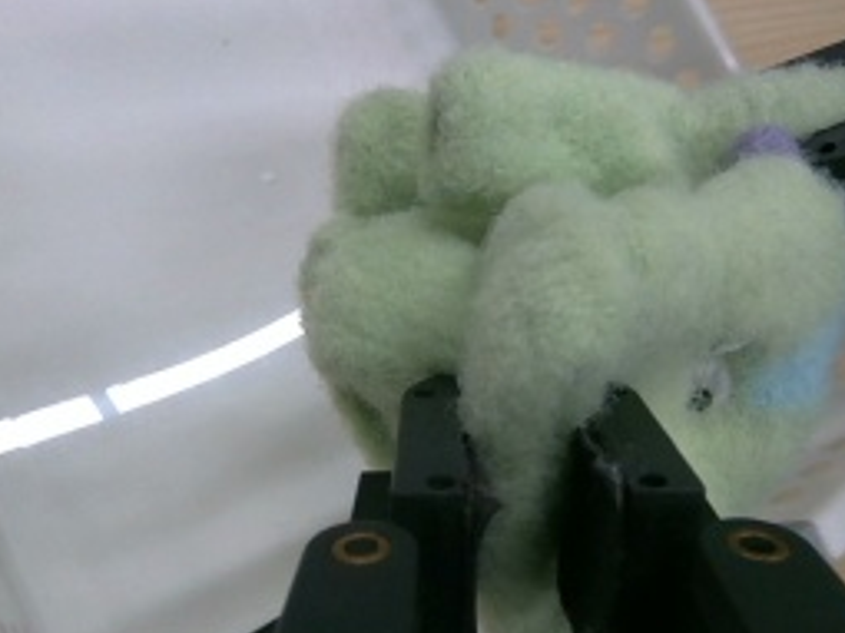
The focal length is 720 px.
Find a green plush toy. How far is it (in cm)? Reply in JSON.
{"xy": [588, 240], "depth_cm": 8.2}
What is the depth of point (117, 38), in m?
0.204
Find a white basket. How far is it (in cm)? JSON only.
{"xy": [41, 173], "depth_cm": 18.2}
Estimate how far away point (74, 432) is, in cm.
16.7
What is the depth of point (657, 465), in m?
0.076
